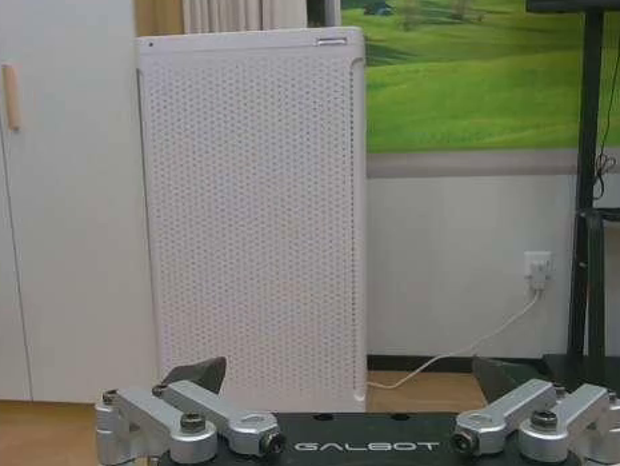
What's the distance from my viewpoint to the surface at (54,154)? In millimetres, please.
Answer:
I'd say 1418 millimetres.
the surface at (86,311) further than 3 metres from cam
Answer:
no
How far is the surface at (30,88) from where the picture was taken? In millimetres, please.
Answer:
The surface at (30,88) sits about 1403 millimetres away.
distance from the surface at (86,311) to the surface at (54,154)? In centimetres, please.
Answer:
They're about 43.6 centimetres apart.
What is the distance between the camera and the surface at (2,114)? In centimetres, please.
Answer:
It's about 142.2 centimetres away.
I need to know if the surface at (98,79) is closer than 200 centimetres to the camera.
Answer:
yes
